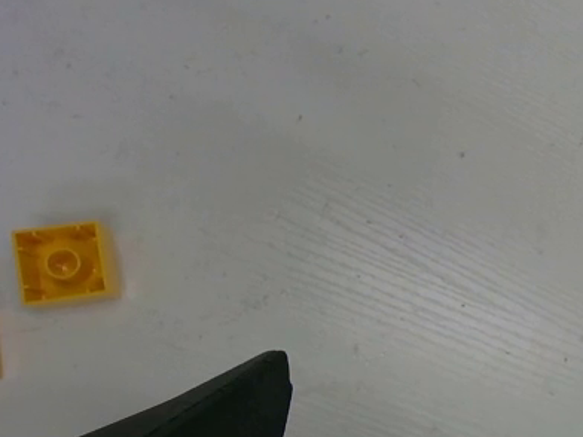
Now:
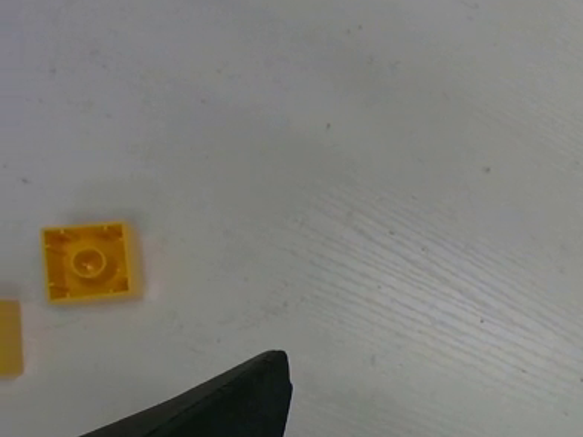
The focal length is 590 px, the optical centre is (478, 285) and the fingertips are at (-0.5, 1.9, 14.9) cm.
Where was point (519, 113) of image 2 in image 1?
[492, 97]
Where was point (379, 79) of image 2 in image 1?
[350, 69]
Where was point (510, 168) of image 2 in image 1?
[485, 152]
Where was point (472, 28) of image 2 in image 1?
[440, 14]
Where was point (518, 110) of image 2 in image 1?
[490, 94]
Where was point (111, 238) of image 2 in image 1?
[84, 238]
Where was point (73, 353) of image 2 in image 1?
[53, 355]
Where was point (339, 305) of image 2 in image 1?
[320, 296]
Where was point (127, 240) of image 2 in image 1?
[100, 239]
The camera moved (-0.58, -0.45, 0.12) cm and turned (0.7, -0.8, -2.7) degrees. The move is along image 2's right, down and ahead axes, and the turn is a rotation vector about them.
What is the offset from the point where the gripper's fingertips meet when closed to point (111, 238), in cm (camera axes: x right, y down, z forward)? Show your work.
Match in image 1: (84, 238)
Lens distortion: small
Corrected for the turn = (84, 238) rotated by (-0.7, 0.8, 2.7) degrees = (99, 228)
Parallax in x = 99 - 111 = -12 px
Pixels from centre = 99 - 478 = -379 px
Depth = (focal length * move right - pixels from centre * move ahead) / parallax = (590 * (-0.58) - (-379) * 0.12) / (-12) = (-342.2 - (-45.48)) / (-12) = -296.72 / (-12) = 24.7 cm
Right of the camera: about -15.6 cm
Down from the camera: about -2.0 cm
Offset = (right, down, depth) - fingertips = (-15.6, -2.0, 24.7) - (-0.5, 1.9, 14.9) = (-15.1, -3.9, 9.8) cm
Would the fingertips close on that exact spot? no
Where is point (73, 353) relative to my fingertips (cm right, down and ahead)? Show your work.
Match in image 1: (53, 355)
Lens distortion: small
Corrected for the turn = (53, 355) rotated by (-0.7, 0.8, 2.7) degrees = (62, 342)
Parallax in x = 62 - 73 = -11 px
Pixels from centre = 62 - 478 = -416 px
Depth = (focal length * move right - pixels from centre * move ahead) / parallax = (590 * (-0.58) - (-416) * 0.12) / (-11) = (-342.2 - (-49.92)) / (-11) = -292.28 / (-11) = 26.6 cm
Right of the camera: about -18.6 cm
Down from the camera: about 3.1 cm
Offset = (right, down, depth) - fingertips = (-18.6, 3.1, 26.6) - (-0.5, 1.9, 14.9) = (-18.1, 1.2, 11.7) cm
Would the fingertips close on that exact spot? no
